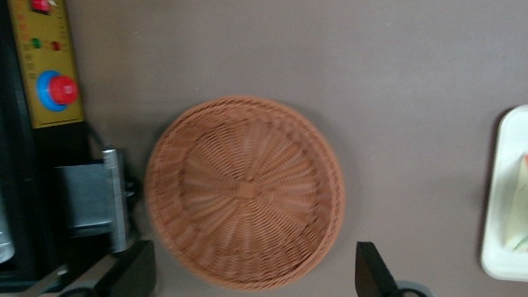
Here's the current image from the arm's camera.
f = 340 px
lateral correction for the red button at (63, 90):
left: 29 cm
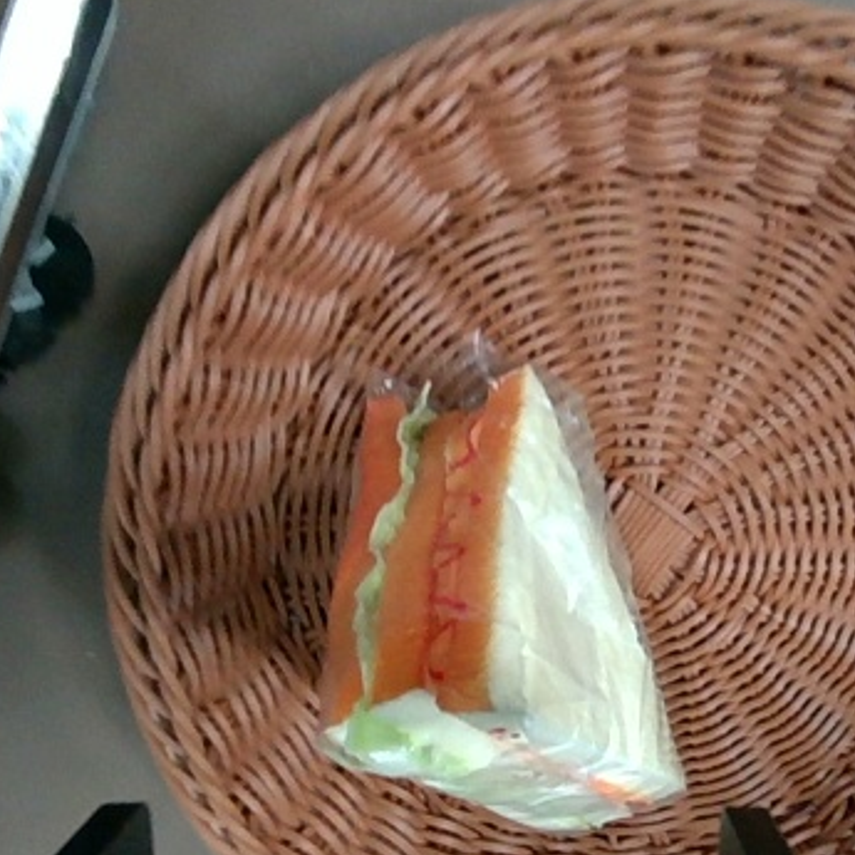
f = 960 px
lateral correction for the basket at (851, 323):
right: 11 cm
